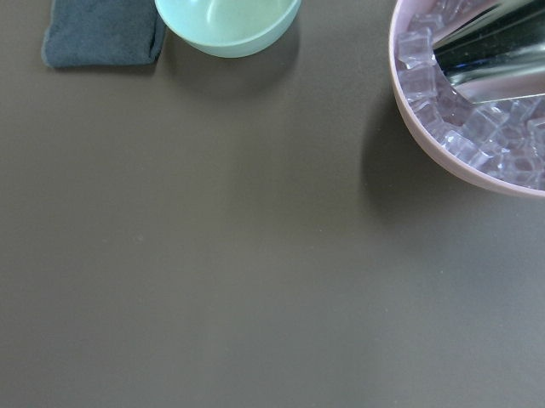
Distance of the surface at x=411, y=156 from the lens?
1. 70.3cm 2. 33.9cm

2

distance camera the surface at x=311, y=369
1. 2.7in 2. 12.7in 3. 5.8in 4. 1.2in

2

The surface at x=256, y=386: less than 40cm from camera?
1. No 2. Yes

2

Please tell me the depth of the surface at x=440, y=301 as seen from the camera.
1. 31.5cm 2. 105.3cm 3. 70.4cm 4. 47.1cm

1

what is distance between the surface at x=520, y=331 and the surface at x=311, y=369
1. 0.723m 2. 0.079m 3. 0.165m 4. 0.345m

3

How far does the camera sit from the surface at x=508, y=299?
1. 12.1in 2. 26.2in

1

